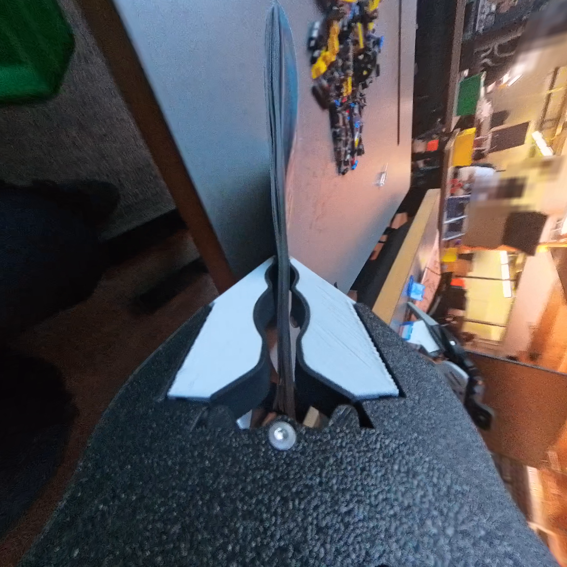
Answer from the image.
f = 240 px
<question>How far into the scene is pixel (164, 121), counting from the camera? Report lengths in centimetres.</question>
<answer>13.5 cm or so.</answer>
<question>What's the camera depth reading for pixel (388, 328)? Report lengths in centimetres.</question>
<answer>Maybe 8.6 cm.</answer>
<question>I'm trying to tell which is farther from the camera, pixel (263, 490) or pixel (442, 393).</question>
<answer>Pixel (442, 393), it's more distant.</answer>
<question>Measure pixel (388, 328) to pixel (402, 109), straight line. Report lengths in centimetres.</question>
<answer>I'd say 67.9 cm.</answer>
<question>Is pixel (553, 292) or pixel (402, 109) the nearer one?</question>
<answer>Should be pixel (402, 109).</answer>
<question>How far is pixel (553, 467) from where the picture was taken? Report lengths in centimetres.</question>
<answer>455.8 cm from the camera.</answer>
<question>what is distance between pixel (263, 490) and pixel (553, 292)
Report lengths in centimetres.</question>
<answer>Around 705.4 cm, point to point.</answer>
